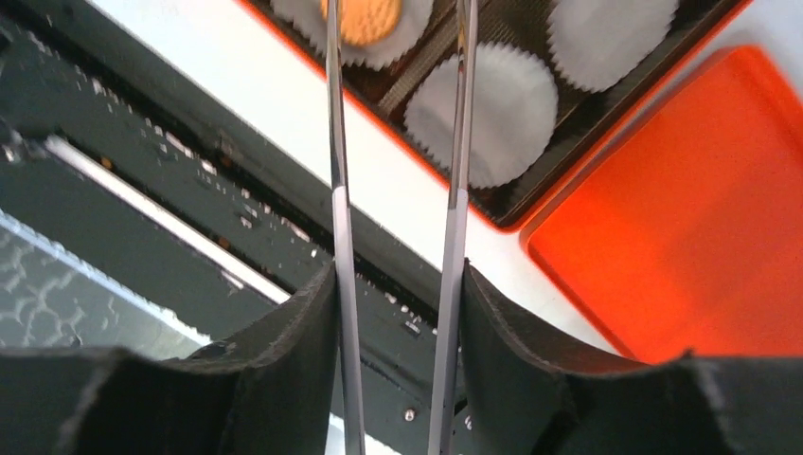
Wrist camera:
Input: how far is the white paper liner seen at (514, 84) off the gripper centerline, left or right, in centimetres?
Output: 7.2 cm to the right
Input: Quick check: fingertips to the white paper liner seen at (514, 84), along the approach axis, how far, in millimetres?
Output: 154 mm
